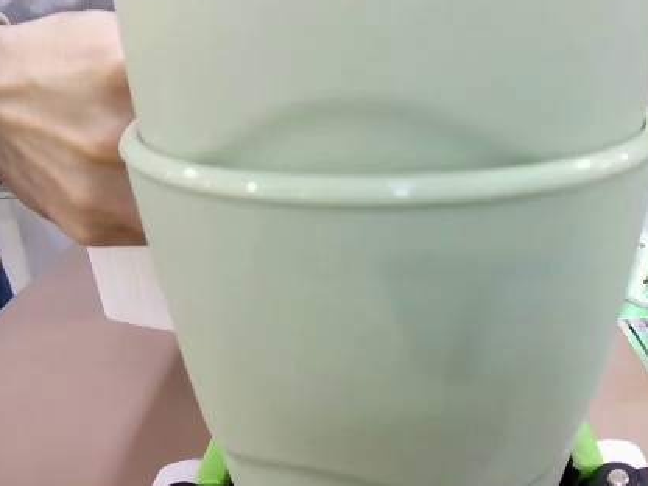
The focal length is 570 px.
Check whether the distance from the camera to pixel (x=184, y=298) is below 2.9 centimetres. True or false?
False.
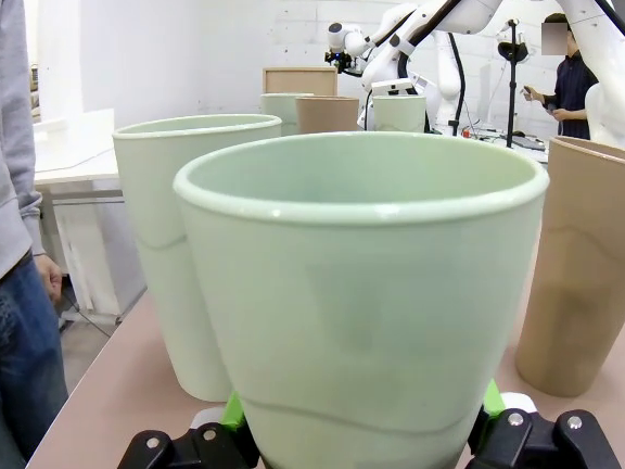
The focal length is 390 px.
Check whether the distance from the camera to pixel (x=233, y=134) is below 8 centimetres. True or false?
False.
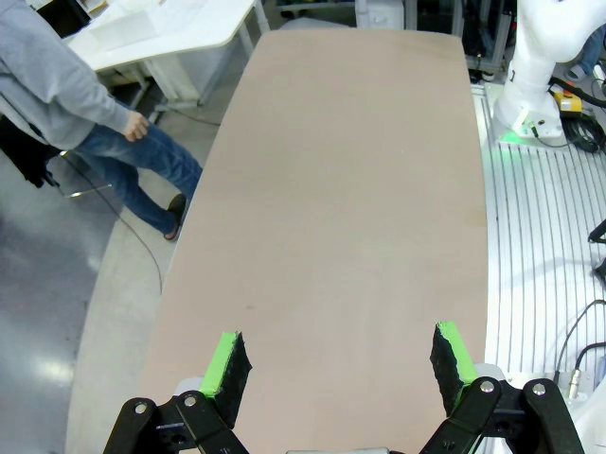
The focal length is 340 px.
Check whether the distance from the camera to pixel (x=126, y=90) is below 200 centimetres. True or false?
False.
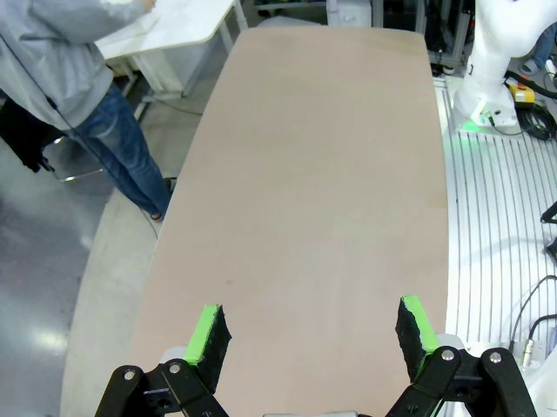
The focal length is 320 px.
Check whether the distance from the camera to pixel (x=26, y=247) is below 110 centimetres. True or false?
False.
